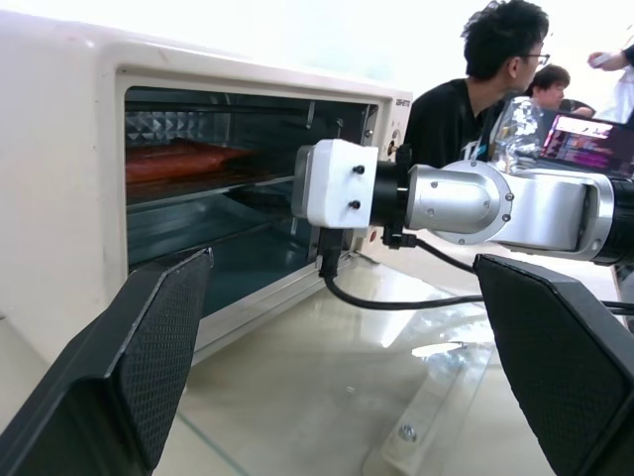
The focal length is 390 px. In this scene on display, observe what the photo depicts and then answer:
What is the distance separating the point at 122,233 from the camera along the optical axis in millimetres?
186

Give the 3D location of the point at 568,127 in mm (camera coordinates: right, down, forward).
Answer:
(816, -365, 1253)

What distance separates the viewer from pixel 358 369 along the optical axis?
0.305 m

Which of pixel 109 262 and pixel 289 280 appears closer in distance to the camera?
pixel 109 262

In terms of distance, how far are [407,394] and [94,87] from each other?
10.70 inches

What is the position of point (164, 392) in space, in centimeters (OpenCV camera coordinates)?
(-2.8, 2.8, 7.1)

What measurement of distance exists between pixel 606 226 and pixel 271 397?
0.796 feet

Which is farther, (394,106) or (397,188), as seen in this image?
(394,106)

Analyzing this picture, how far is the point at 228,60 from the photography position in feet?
0.625

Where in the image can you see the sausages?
(189, 159)

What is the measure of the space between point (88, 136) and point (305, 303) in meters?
0.244

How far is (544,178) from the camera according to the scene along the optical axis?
250 mm

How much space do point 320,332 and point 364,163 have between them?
16.5 centimetres

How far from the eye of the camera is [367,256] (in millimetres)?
475

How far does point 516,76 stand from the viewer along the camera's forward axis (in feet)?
3.156

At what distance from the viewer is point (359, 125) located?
1.210 feet

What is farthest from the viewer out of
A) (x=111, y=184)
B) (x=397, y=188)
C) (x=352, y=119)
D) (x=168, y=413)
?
(x=352, y=119)

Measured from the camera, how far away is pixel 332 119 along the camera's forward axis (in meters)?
0.370
